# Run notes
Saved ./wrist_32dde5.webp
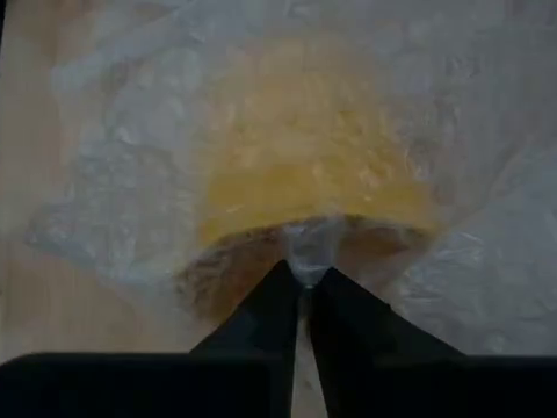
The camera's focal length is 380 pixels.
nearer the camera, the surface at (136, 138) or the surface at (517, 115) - the surface at (517, 115)
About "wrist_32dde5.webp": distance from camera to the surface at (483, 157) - 179 millimetres
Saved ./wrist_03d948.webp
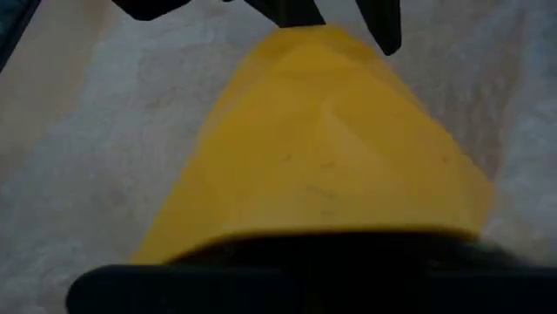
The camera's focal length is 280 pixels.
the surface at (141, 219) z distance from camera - 146 millimetres
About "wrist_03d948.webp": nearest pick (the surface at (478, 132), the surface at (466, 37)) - the surface at (478, 132)
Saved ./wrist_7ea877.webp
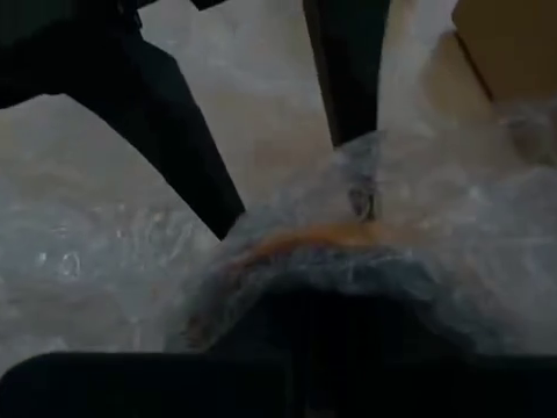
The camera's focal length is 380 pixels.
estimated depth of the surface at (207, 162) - 109 millimetres
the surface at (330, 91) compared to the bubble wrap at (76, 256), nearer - the surface at (330, 91)
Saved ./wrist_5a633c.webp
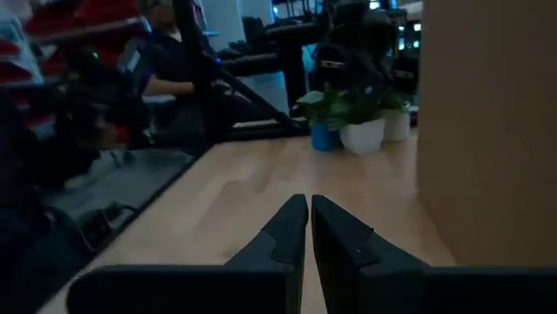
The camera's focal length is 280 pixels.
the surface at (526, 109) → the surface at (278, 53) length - 991 millimetres
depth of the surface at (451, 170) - 288 millimetres
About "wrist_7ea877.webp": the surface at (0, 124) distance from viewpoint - 258 millimetres
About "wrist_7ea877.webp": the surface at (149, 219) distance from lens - 229 millimetres
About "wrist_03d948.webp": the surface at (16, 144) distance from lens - 186 millimetres
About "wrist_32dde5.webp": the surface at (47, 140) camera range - 294 millimetres
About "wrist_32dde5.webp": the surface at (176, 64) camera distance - 288 millimetres
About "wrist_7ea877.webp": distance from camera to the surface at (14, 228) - 214 millimetres
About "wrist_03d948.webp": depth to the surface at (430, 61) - 211 millimetres
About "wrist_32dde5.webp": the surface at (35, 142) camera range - 299 millimetres
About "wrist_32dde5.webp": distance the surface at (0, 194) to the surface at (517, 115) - 344 millimetres
